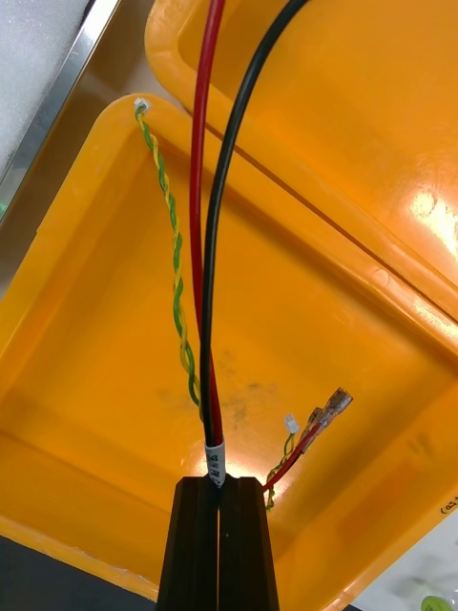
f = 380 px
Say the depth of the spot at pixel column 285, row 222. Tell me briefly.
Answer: It's 7.9 inches away.
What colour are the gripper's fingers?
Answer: The gripper's fingers are black.
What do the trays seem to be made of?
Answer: Plastic
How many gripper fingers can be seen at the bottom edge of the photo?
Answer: Two
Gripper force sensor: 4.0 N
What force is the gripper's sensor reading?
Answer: 4.0 N
